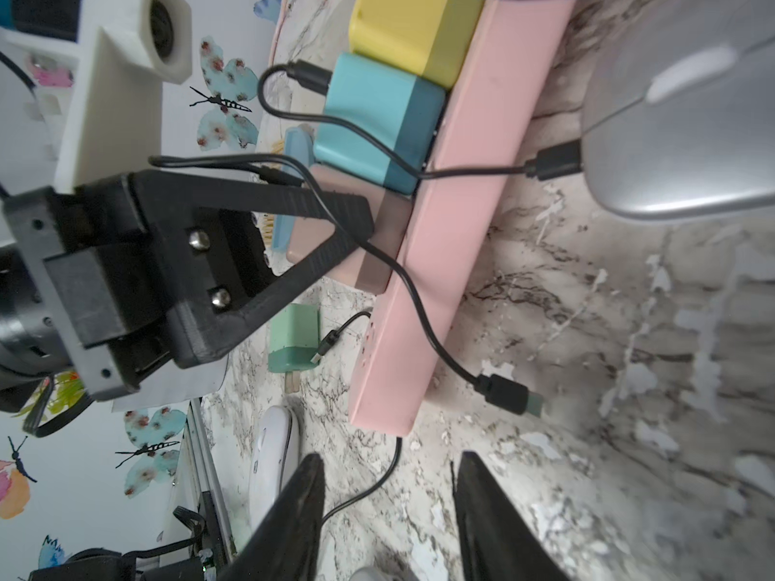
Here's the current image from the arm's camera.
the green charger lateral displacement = left by 0.07 m
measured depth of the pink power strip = 0.11 m
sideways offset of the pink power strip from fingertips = right by 0.05 m
